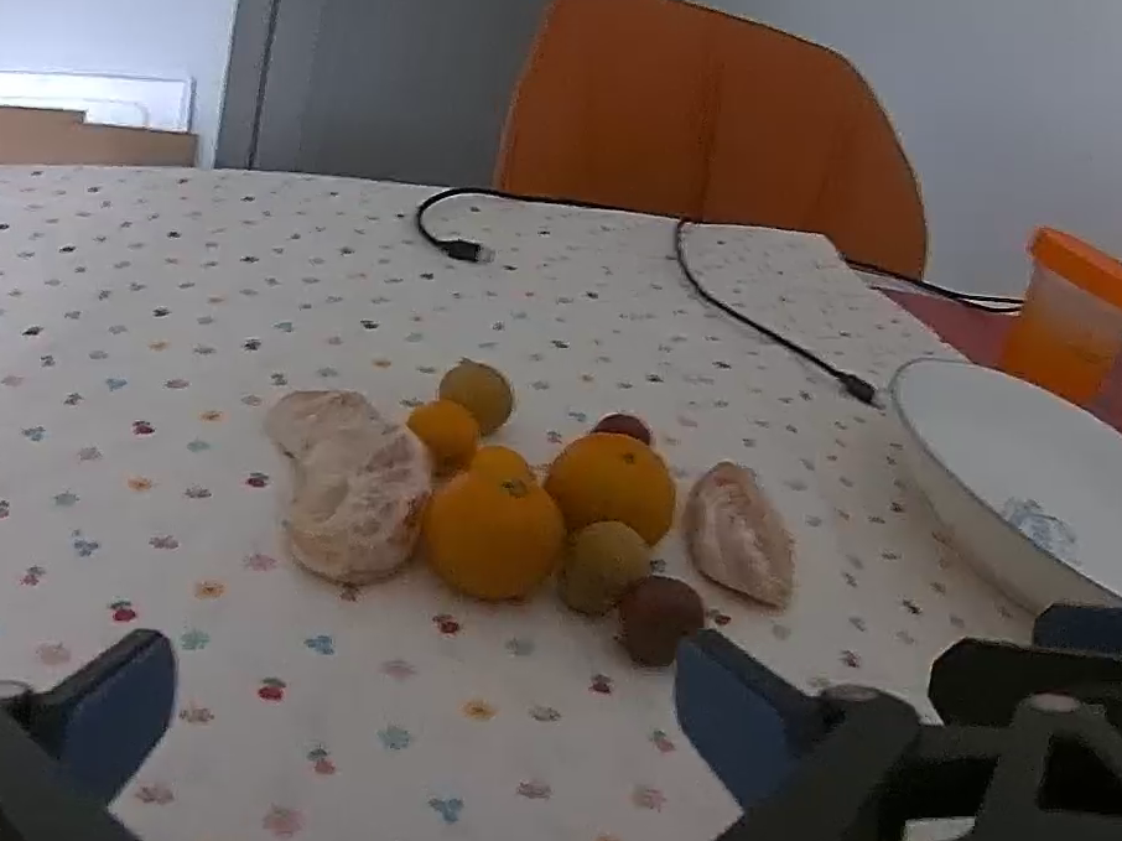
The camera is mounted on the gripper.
### If a pan meant to centre the orange-lidded cup went the right way but far too far, which edge of the view would the orange-lidded cup drift toward, left or right?
left

### Sorting objects by depth in ascending order, with depth measured from the camera, which comes last, the olive-brown fruit near x=656, y=612 or the orange-lidded cup?
the orange-lidded cup

### Suppose you list the objects from nearest to farthest relative to the camera. Is the orange-lidded cup listed later than the small orange near x=491, y=528?
yes

### Reading across the image the way English is read, which one comes earlier, the olive-brown fruit near x=656, y=612 or the orange-lidded cup?
the olive-brown fruit

### Trimming the image from the bottom edge upward, which of the orange-lidded cup or the small orange near x=491, y=528 stays visible longer?
the orange-lidded cup

